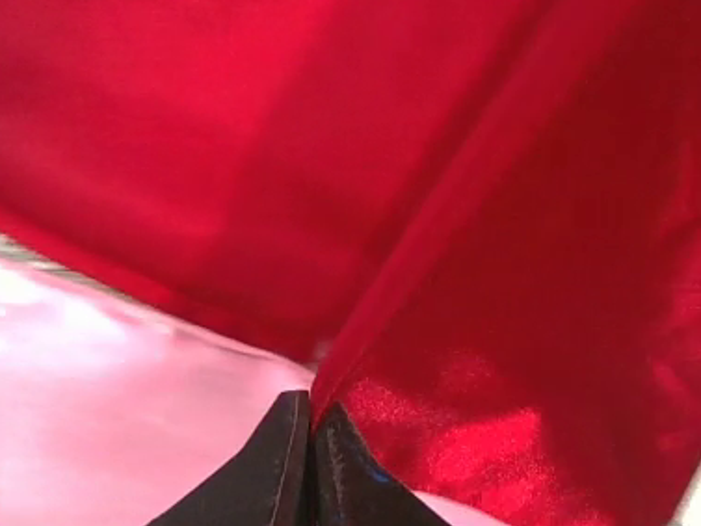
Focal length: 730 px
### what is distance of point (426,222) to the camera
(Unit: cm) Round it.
I'd estimate 20 cm.

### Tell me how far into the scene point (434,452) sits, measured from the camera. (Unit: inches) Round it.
About 8 in.

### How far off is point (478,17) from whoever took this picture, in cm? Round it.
Somewhere near 20 cm.

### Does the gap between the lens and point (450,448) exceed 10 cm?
yes

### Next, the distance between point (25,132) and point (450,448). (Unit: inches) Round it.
Roughly 6 in in a straight line.

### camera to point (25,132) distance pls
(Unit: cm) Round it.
Close to 18 cm.

